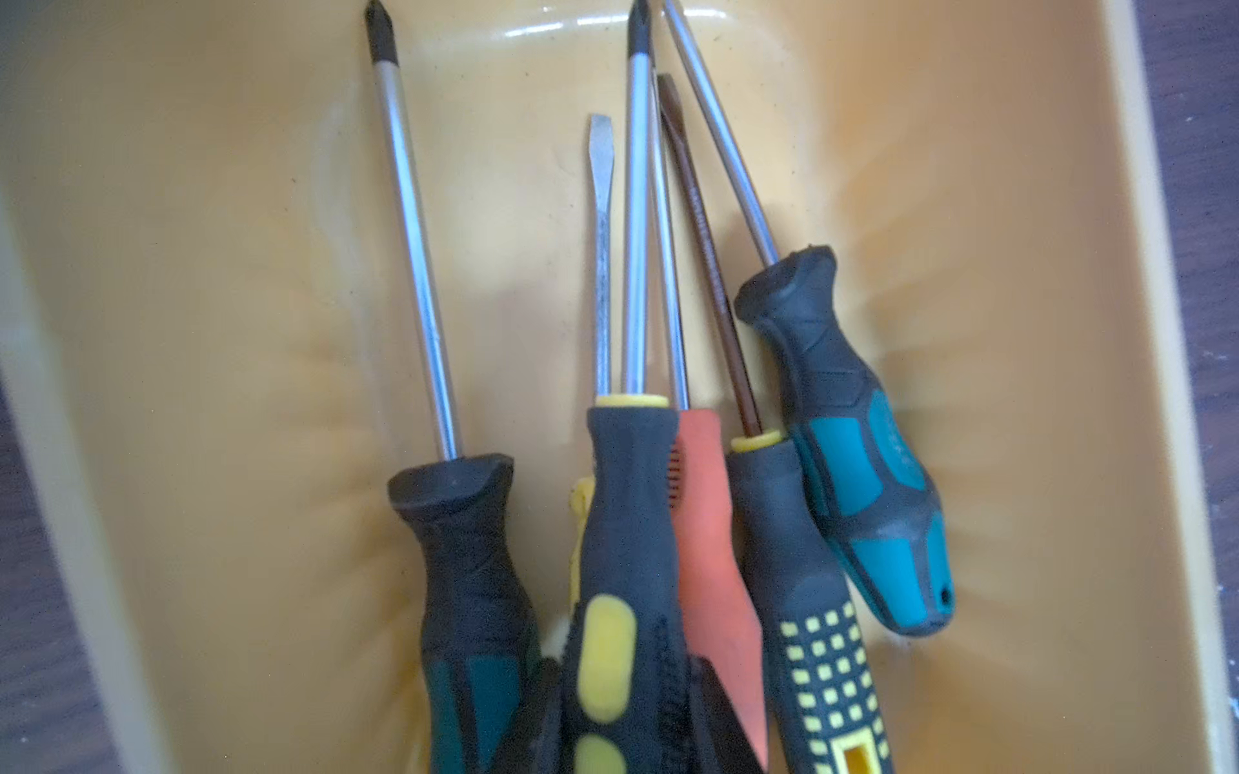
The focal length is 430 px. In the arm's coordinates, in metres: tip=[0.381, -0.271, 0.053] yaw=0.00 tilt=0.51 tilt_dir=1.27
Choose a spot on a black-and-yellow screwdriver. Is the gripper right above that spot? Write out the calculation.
Black-and-yellow screwdriver: pixel (628, 535)
Going straight down, the gripper lands at: (620, 663)
Gap right in the image ≈ 0.000 m
Gap up in the image ≈ 0.028 m
Image right, in the arm's axes = (cos(yaw), sin(yaw)) = (cos(0.00), sin(0.00)) = (1.000, 0.000)
Image up, in the arm's axes = (-sin(yaw), cos(yaw)) = (0.000, 1.000)
Move = gap right * image right + gap up * image up = 0.000 * (1.000, 0.000) + 0.028 * (0.000, 1.000) = (0.000, 0.028) m
Target = tip + move = (0.381, -0.271) + (0.000, 0.028) = (0.381, -0.243) m
Length of the move = sqrt(0.000^2 + 0.028^2) = 0.028 m
Lined up (within 0.02 m)? 0.028 >= 0.02, so no
